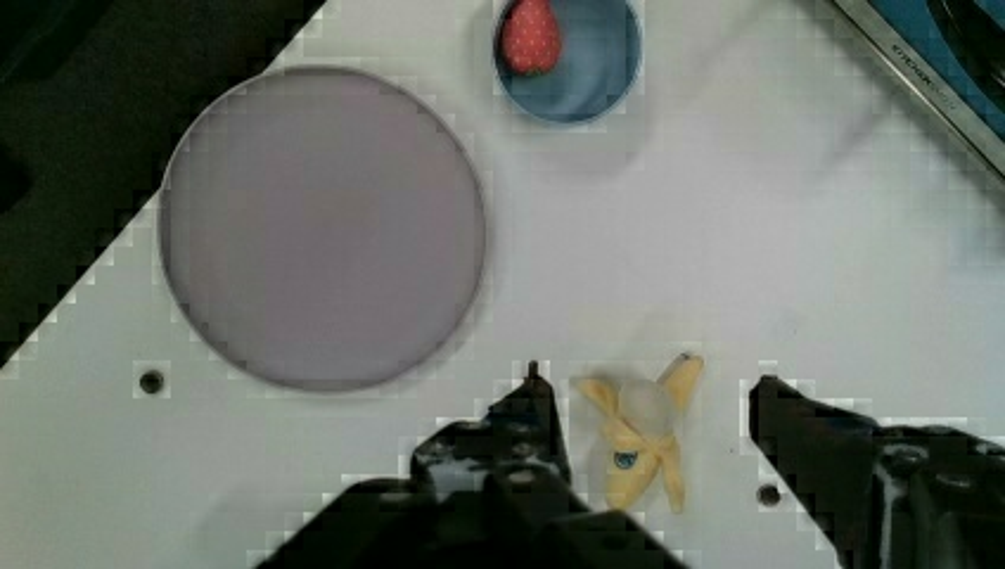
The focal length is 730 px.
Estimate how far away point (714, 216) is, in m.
0.58
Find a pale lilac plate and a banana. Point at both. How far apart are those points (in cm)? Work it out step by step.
Pale lilac plate: at (323, 224), depth ≈ 56.9 cm
Banana: at (641, 439), depth ≈ 57.1 cm
Gap in the image plane ≈ 29.9 cm
Depth gap = 57.1 − 56.9 = 0.2 cm
Distance = √(gap in the image plane² + depth gap²) = √(29.9² + 0.2²) = 29.9 cm
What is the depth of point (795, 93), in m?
0.58
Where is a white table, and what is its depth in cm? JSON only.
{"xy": [759, 238], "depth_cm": 58.1}
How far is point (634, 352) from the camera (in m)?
0.58
